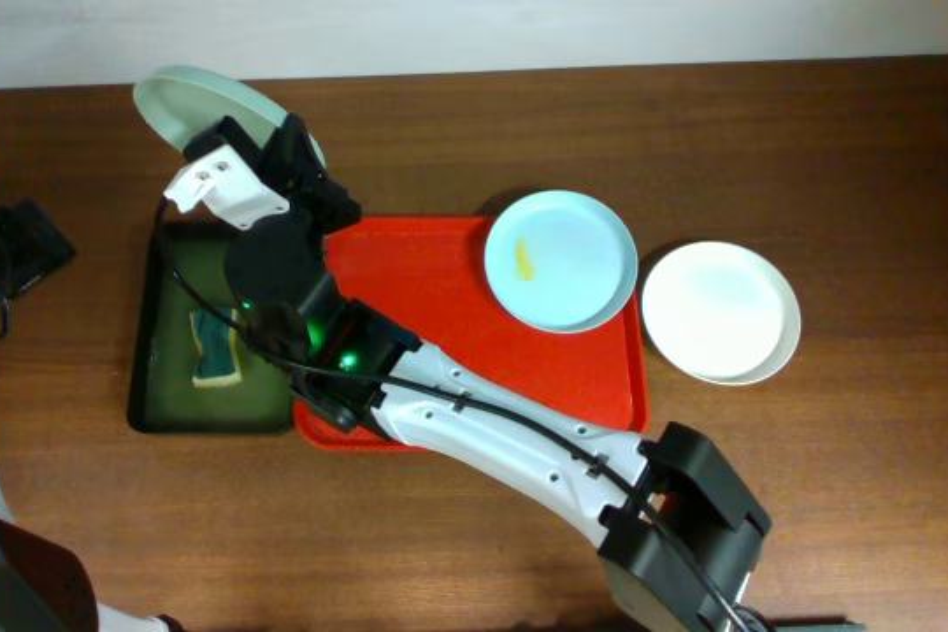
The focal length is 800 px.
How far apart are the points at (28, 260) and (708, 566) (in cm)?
57.7
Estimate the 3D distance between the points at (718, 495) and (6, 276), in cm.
55.0
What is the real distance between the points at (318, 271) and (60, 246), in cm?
32.4
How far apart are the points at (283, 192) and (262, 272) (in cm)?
10.8
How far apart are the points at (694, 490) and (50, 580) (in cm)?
38.4
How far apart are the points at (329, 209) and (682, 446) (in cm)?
30.8
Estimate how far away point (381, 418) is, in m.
0.54
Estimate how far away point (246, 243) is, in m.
0.52
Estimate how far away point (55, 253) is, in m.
0.71
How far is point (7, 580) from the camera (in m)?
0.41
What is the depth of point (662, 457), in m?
0.45
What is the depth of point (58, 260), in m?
0.71
